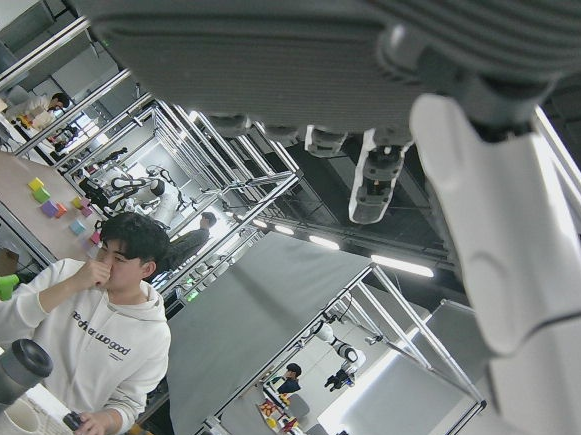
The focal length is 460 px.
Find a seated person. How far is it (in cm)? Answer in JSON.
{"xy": [93, 330], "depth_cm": 137.9}
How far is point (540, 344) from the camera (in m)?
0.067
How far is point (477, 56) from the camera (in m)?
0.064
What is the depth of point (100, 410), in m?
1.382
